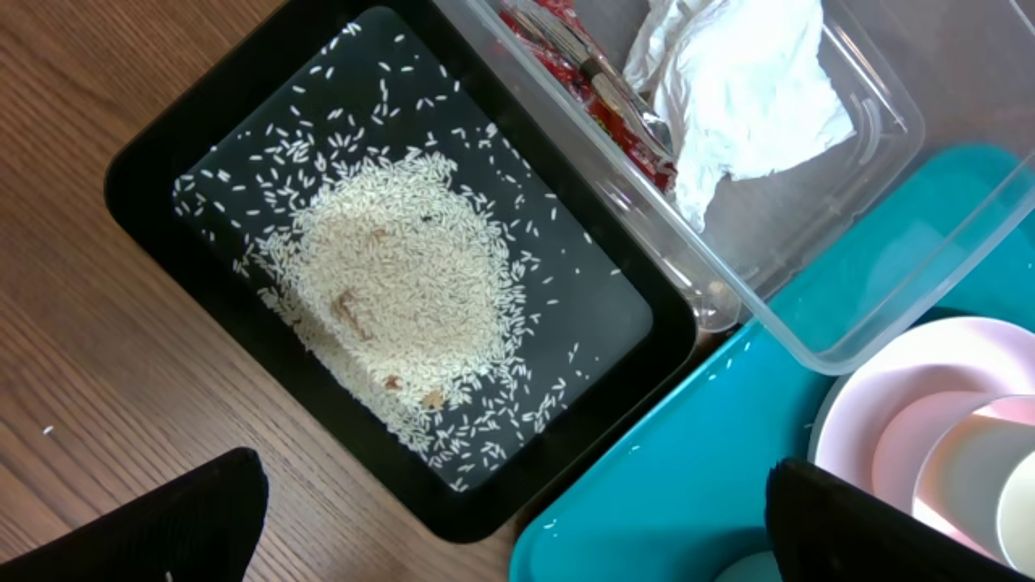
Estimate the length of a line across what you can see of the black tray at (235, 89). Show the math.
Physical span ≈ 28.7 cm
Opposite edges: (226, 58), (583, 453)
Apparent span = √((583 - 226)² + (453 - 58)²) = 532 px
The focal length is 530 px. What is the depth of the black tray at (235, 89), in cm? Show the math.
Depth = focal length · physical span / apparent span = 530 · 28.7 / 532 = 28.6 cm
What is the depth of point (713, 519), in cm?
34.2
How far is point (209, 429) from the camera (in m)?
0.310
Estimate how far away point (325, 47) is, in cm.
29.1
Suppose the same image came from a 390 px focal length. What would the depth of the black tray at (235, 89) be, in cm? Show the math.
Depth = focal length · physical span / apparent span = 390 · 28.7 / 532 = 21.0 cm
